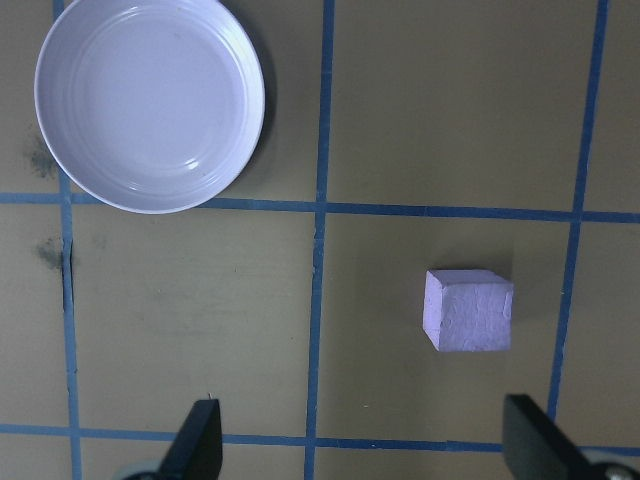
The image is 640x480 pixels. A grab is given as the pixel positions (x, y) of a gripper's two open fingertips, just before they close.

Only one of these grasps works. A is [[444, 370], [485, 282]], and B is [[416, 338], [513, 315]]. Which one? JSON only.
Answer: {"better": "B", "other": "finger_hits_object"}

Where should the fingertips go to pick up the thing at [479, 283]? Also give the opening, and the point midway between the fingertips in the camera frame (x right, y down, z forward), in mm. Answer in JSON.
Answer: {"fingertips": [[417, 300], [513, 302]], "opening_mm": 87, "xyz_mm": [126, 58, 416]}

